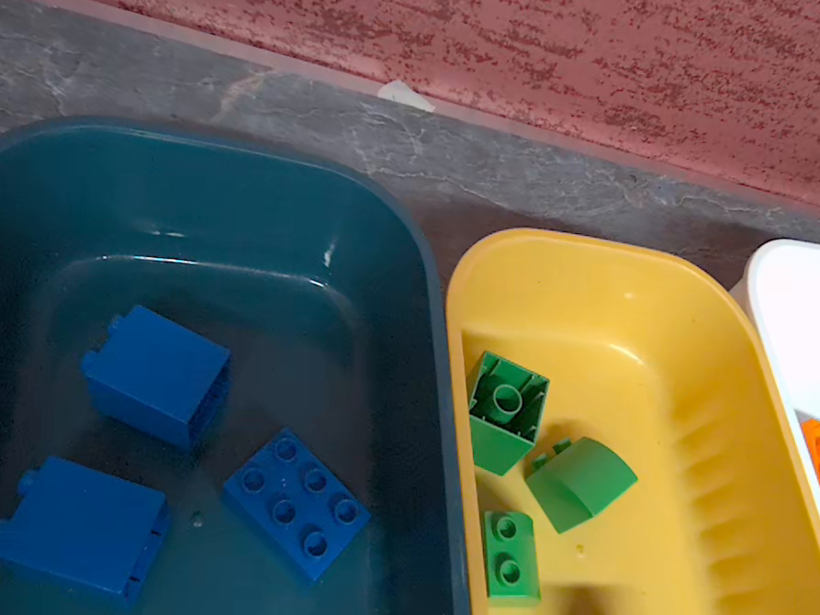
> After spinning the image a half circle, would the blue brick near (283, 490) lie right or left of centre?
A: left B: right
B: right
> Would swinging the camera left bring the blue lego near (161, 371) closer to the middle of the image?
A: yes B: no
A: yes
